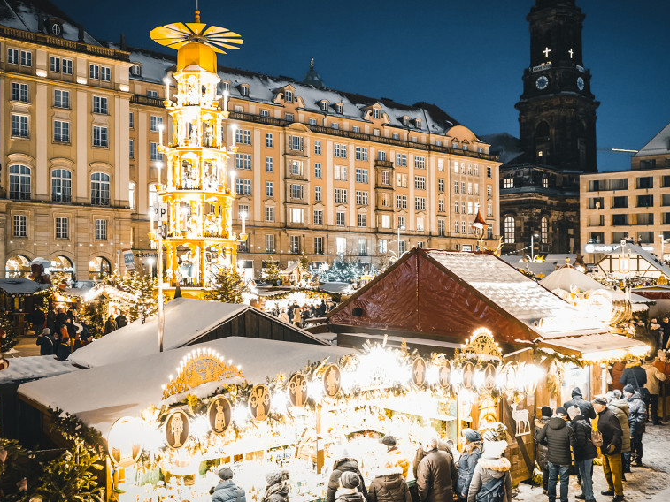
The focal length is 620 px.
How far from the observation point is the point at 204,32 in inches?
655

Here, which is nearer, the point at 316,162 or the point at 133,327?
the point at 133,327

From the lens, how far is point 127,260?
58.8 feet

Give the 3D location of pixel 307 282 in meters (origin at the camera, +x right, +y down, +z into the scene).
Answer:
(-1.53, 1.77, 34.89)

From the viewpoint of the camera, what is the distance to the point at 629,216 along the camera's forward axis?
2796 inches

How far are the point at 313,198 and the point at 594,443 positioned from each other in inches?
2142

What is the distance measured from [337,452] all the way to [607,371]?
22.8 ft

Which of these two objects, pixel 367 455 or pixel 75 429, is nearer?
pixel 75 429

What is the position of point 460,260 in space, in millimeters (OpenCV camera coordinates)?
(2542, 187, 12363)

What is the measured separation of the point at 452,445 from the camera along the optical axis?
9.32 metres

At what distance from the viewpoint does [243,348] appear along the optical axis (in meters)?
8.25

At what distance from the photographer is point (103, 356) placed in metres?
9.34

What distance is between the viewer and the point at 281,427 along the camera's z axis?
28.0 ft

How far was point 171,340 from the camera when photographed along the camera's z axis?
364 inches

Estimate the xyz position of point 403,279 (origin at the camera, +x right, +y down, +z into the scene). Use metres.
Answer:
(1.37, 0.58, 12.34)

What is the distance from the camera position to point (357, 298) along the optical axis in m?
13.4

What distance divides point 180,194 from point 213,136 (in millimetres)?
2010

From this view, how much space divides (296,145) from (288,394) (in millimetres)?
55336

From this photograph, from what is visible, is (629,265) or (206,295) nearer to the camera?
(206,295)

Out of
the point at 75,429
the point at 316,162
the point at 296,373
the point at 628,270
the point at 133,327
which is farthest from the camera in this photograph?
the point at 316,162

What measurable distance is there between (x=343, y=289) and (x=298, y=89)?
38.6 m

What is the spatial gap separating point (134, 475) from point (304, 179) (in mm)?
55012

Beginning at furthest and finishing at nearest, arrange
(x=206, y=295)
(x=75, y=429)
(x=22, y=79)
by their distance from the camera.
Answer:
(x=22, y=79) → (x=206, y=295) → (x=75, y=429)
